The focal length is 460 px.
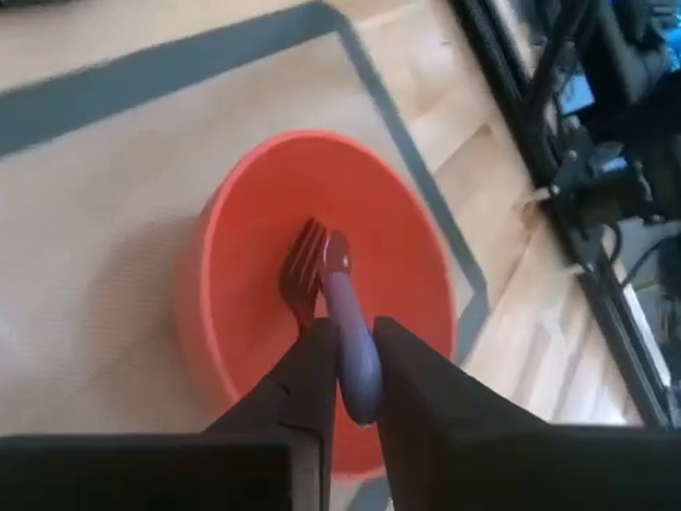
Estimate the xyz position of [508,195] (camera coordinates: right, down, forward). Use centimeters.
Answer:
(18.1, -6.5, 50.9)

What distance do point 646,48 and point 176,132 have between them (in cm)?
90.5

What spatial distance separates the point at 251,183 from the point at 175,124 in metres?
0.073

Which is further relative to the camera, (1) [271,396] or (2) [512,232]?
(2) [512,232]

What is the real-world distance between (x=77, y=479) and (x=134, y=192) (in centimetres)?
20.1

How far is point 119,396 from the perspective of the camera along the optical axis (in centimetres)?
19.0

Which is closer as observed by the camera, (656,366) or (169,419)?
(169,419)

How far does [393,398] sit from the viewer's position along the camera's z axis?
0.270 ft

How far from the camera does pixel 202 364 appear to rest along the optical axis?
0.154 m

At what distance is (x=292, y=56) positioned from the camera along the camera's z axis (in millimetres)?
312

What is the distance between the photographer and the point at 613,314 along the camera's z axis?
618mm

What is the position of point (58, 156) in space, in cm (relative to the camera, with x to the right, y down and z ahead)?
(-12.3, -4.3, 19.2)

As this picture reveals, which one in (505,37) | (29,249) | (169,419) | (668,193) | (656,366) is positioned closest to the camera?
(29,249)

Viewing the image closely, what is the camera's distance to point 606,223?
0.550m

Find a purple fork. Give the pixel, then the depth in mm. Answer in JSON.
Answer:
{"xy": [331, 290], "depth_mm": 113}

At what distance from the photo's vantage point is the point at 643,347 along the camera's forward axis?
68.0 cm

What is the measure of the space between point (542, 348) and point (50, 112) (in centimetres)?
47.4

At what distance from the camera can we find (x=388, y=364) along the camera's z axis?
8.4 cm
